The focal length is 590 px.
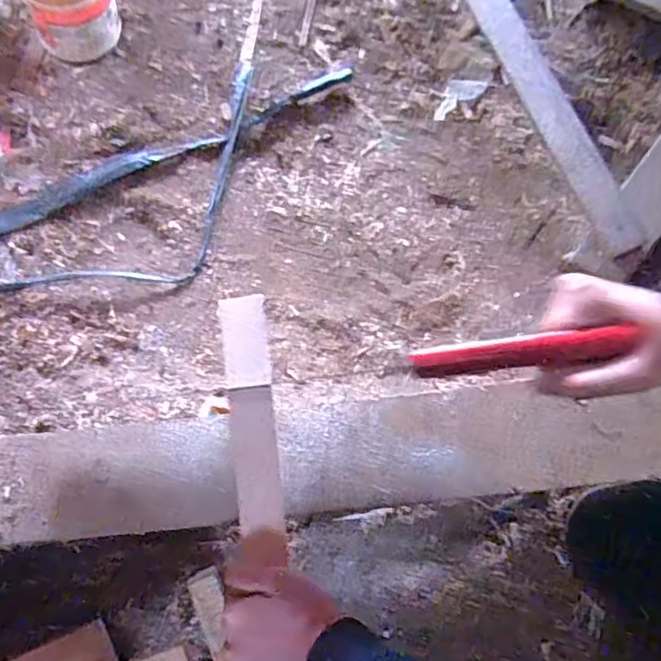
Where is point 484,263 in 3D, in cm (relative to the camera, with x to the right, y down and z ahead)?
(16.5, -6.9, 68.1)

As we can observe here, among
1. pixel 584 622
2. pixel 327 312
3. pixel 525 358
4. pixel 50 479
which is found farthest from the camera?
pixel 327 312

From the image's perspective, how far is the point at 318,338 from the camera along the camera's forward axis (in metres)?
0.639

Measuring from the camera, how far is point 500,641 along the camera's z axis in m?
0.535

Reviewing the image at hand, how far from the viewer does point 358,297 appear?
0.660 metres

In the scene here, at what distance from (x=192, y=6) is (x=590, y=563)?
778 millimetres

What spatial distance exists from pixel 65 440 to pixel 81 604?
16.0 cm

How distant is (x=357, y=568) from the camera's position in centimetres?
54.2

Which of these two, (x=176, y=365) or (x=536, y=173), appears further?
(x=536, y=173)

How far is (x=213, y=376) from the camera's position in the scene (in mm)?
601

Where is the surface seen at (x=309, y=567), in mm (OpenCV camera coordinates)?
(-22, 224, 535)

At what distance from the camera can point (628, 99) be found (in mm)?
756

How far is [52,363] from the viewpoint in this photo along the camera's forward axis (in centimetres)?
57.7

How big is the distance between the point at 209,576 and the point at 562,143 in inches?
22.62

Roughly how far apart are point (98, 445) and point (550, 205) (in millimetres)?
553

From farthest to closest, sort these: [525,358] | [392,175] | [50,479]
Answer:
[392,175]
[50,479]
[525,358]

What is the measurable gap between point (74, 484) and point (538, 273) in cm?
52.1

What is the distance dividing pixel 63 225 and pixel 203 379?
0.798ft

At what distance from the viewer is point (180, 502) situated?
45.7cm

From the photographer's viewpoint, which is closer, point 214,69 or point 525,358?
point 525,358

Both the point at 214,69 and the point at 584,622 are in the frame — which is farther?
the point at 214,69

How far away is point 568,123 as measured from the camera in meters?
0.683

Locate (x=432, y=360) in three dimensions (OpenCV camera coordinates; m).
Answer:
(0.063, 0.021, 0.384)
